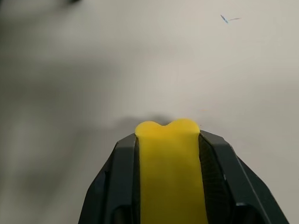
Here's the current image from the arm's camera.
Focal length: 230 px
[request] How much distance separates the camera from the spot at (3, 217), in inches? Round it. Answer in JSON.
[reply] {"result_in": 4}
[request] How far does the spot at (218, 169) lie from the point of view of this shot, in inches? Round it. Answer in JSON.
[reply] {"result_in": 3}
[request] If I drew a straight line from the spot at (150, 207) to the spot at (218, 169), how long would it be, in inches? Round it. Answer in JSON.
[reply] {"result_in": 1}
